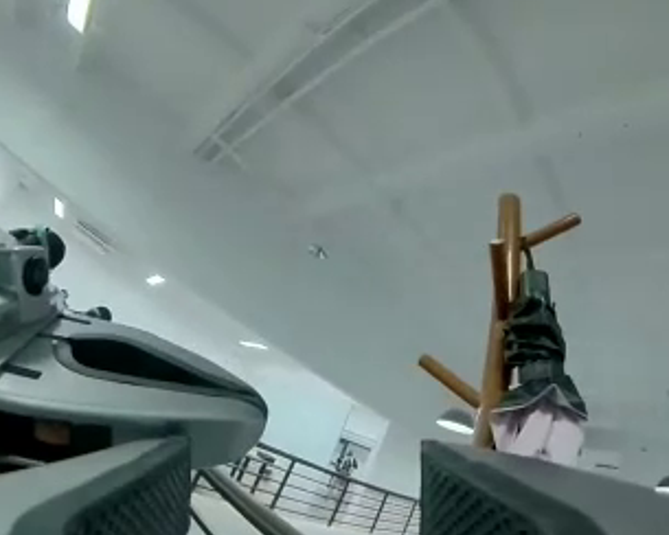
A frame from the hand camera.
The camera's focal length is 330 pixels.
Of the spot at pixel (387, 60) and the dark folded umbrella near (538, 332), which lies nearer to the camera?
the dark folded umbrella near (538, 332)
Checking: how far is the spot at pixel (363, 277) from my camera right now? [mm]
4393 millimetres
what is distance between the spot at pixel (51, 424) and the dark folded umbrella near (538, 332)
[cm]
39.4 centimetres
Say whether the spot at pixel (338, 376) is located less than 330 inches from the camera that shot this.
yes
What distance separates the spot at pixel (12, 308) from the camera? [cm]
9.1 centimetres
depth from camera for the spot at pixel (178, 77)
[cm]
259.7 centimetres
